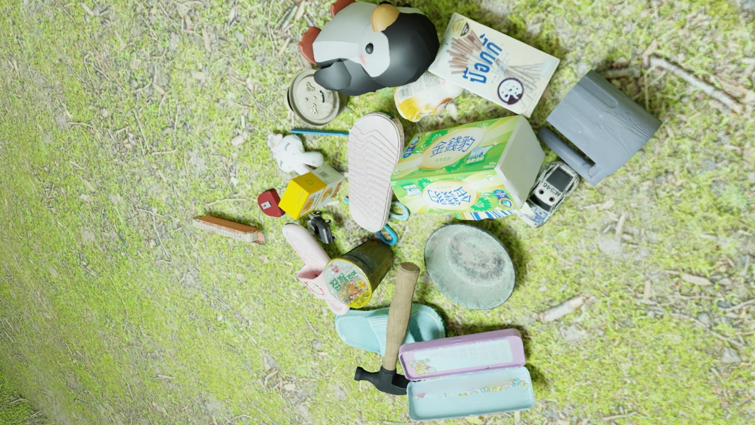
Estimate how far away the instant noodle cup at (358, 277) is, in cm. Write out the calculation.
Opposite edges: (378, 239), (338, 300)
True size parallel to the image plane ≈ 13.1 cm
Size in pixels = sqrt((378 - 338)^2 + (300 - 239)^2) = 73 px
Focal length ≈ 540 px
Distance = focal length * true size / size in pixels = 540 * 13.1 / 73 = 96.9 cm
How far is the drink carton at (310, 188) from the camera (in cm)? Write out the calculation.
Opposite edges: (279, 206), (342, 174)
True size parallel to the image plane ≈ 12.3 cm
Size in pixels = sqrt((342 - 279)^2 + (206 - 174)^2) = 71 px
Distance = focal length * true size / size in pixels = 540 * 12.3 / 71 = 93.5 cm
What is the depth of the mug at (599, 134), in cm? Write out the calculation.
Opposite edges: (628, 96), (567, 164)
True size parallel to the image plane ≈ 11.3 cm
Size in pixels = sqrt((628 - 567)^2 + (164 - 96)^2) = 91 px
Distance = focal length * true size / size in pixels = 540 * 11.3 / 91 = 67.1 cm
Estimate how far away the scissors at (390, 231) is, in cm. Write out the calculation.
Opposite edges: (347, 196), (394, 245)
True size parallel to the image plane ≈ 12.1 cm
Size in pixels = sqrt((394 - 347)^2 + (245 - 196)^2) = 68 px
Distance = focal length * true size / size in pixels = 540 * 12.1 / 68 = 96.1 cm
